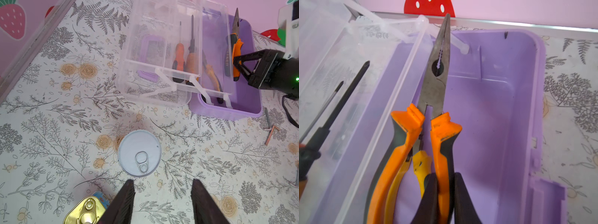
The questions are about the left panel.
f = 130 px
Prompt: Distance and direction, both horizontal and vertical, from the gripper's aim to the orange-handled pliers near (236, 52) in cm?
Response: right: 18.0, then up: 5.8

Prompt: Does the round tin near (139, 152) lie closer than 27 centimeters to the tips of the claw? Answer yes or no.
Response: yes

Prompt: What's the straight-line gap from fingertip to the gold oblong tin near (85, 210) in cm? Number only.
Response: 18.5

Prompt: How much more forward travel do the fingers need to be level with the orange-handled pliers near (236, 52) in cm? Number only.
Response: 28.7

